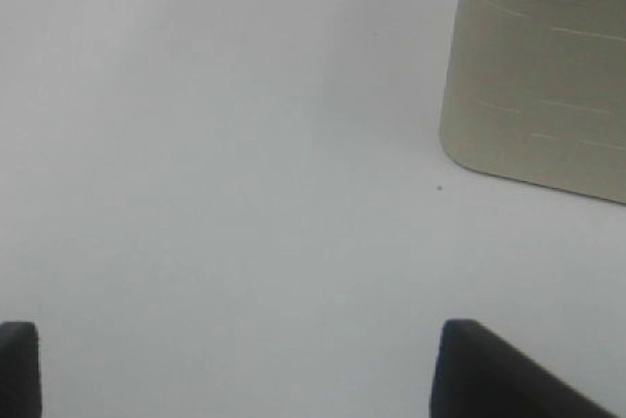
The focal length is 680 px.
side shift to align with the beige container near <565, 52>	6.9 inches right.
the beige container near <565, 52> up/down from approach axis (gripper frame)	0.5 inches up.
